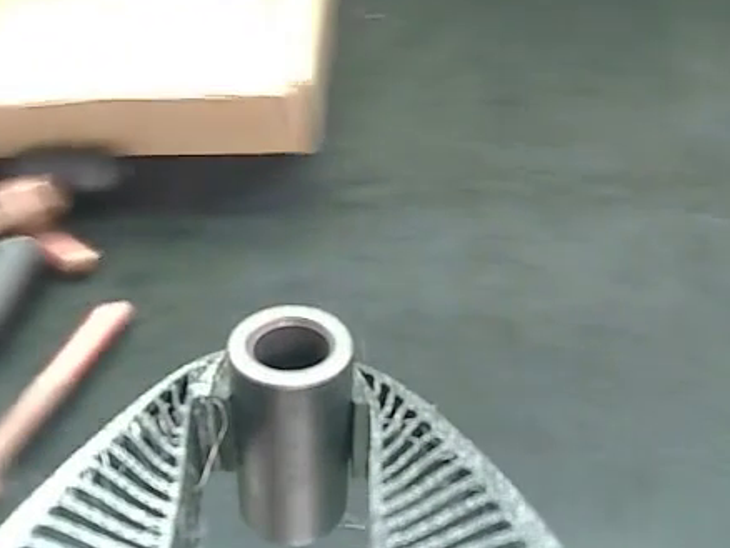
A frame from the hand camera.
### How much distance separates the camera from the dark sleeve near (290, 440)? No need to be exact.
About 12 cm

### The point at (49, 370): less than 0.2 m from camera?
No

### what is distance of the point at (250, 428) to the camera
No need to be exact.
About 12 cm

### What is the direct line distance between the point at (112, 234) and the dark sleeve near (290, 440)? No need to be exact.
About 19 cm

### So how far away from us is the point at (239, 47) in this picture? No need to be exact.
About 29 cm

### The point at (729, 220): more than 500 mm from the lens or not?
No

